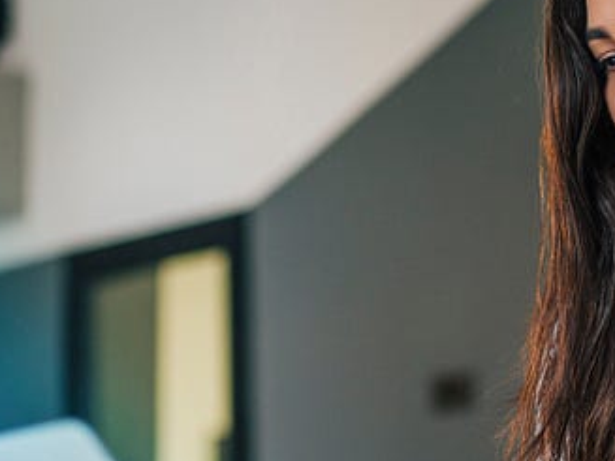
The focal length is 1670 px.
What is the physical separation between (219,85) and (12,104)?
971 mm

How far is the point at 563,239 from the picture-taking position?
63.9 inches

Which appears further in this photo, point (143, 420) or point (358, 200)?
point (143, 420)

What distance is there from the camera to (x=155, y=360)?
16.3ft

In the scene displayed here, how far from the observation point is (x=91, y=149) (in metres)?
5.06

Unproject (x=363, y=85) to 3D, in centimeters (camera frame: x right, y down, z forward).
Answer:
(14, -36, 420)

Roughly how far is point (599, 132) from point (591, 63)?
7cm

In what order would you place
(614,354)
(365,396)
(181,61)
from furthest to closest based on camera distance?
(181,61) → (365,396) → (614,354)

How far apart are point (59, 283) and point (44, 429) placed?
14.5 feet

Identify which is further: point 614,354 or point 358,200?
point 358,200

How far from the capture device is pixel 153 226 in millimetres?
4751

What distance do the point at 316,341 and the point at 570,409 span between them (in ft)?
8.92

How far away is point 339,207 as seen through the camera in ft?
13.7

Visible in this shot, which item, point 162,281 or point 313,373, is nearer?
point 313,373

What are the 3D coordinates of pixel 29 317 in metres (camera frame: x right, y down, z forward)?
(-0.86, 0.27, 5.15)

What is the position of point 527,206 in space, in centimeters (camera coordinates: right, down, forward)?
(47, -5, 363)

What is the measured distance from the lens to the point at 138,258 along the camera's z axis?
187 inches

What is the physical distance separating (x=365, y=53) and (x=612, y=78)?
9.08 ft

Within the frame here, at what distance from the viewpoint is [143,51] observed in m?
4.94

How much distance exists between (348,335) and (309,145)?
0.53 meters

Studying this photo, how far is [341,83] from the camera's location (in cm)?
427

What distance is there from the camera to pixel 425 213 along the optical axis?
3928mm

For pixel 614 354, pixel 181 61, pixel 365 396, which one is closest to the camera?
pixel 614 354
